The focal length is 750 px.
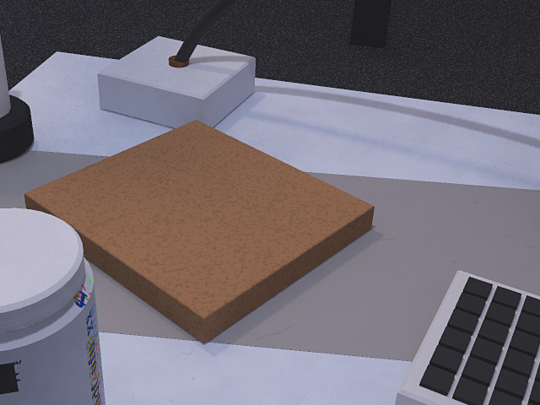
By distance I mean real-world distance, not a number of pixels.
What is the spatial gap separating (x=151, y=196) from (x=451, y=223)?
0.24 metres

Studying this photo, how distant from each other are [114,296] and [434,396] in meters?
0.22

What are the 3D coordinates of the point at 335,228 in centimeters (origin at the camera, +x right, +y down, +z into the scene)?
(4.7, 1.9, 54.7)

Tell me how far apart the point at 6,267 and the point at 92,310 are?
0.05 metres

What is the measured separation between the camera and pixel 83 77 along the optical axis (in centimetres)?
79.7

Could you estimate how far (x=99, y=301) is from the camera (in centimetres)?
49.9

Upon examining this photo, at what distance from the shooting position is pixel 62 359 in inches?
13.26

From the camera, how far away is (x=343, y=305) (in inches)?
20.08

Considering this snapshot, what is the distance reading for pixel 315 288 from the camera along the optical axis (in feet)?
1.72

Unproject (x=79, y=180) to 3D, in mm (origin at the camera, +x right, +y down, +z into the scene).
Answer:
(-148, -17, 582)

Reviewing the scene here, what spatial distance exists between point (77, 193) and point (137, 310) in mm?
121

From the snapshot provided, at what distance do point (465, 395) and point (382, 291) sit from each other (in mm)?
113

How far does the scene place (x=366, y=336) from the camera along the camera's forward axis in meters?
0.49

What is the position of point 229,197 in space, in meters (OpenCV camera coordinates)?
(-0.031, -0.004, 0.573)

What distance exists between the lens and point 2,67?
0.62 m

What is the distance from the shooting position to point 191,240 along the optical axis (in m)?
0.53

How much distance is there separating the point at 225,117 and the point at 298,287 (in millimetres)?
262

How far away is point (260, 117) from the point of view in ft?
2.42
